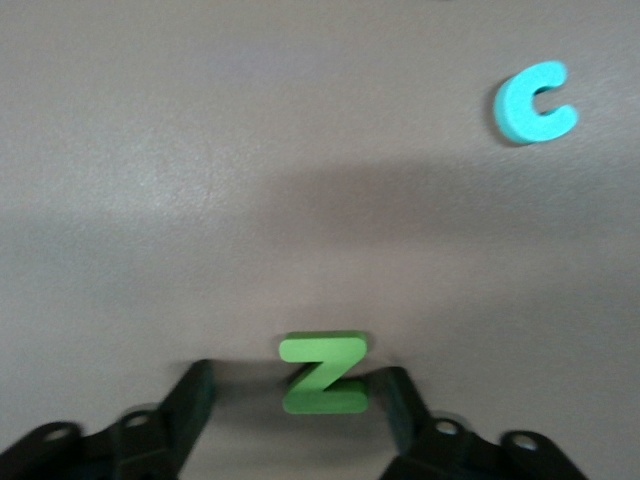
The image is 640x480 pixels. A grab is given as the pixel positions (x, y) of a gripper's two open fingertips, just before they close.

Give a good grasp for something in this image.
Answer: [[506, 40], [549, 173]]

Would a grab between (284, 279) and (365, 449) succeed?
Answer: Yes

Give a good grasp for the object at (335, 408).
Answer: [[323, 442], [326, 287]]

